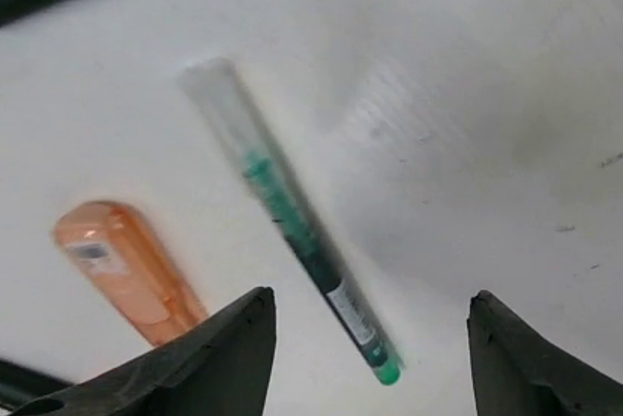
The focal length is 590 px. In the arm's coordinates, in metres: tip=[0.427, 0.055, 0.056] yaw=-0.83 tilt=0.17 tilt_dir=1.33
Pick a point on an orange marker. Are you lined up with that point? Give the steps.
Orange marker: pixel (107, 238)
Spot straight below the gripper: (387, 198)
Offset right in the image ≈ -0.090 m
Offset up in the image ≈ -0.014 m
Image right, in the arm's axes = (cos(yaw), sin(yaw)) = (cos(-0.83), sin(-0.83)) = (0.675, -0.738)
Image up, in the arm's axes = (-sin(yaw), cos(yaw)) = (0.738, 0.675)
Move = offset right · image right + offset up · image up = -0.090 · (0.675, -0.738) + (-0.014) · (0.738, 0.675) = (-0.071, 0.057) m
New position = tip + move = (0.427, 0.055) + (-0.071, 0.057) = (0.356, 0.112) m
Length of the move = √((-0.071)² + 0.057²) = 0.091 m
Lined up (within 0.02 m)? 0.091 ≥ 0.02, so no
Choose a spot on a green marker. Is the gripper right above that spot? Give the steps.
Green marker: pixel (210, 83)
Spot straight below the gripper: (387, 198)
Offset right in the image ≈ -0.048 m
Offset up in the image ≈ 0.037 m
Image right, in the arm's axes = (cos(yaw), sin(yaw)) = (cos(-0.83), sin(-0.83)) = (0.675, -0.738)
Image up, in the arm's axes = (-sin(yaw), cos(yaw)) = (0.738, 0.675)
Move = offset right · image right + offset up · image up = -0.048 · (0.675, -0.738) + 0.037 · (0.738, 0.675) = (-0.005, 0.060) m
New position = tip + move = (0.427, 0.055) + (-0.005, 0.060) = (0.422, 0.115) m
Length of the move = √((-0.005)² + 0.060²) = 0.060 m
Lined up (within 0.02 m)? 0.060 ≥ 0.02, so no
